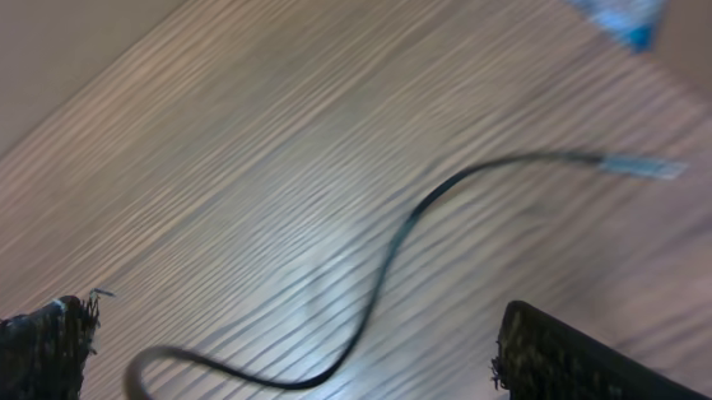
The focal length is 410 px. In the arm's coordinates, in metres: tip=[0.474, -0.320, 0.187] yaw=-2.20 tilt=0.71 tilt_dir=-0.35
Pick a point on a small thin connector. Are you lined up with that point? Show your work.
Small thin connector: at (651, 168)
Where the gripper would land if lowered vertically: (368, 289)
Error right in the picture ~ 0.174 m
Error up in the picture ~ 0.074 m
Picture right, in the arm's axes = (cos(yaw), sin(yaw)) = (cos(-2.20), sin(-2.20)) = (-0.589, -0.808)
Picture up, in the arm's axes = (-sin(yaw), cos(yaw)) = (0.808, -0.589)
Move = error right * picture right + error up * picture up = 0.174 * (-0.589, -0.808) + 0.074 * (0.808, -0.589) = (-0.043, -0.184) m
Target = tip + move = (0.474, -0.320) + (-0.043, -0.184) = (0.431, -0.504) m
Distance to move = sqrt((-0.043)**2 + (-0.184)**2) = 0.189 m
Lined up (within 0.02 m)? 0.189 >= 0.02, so no
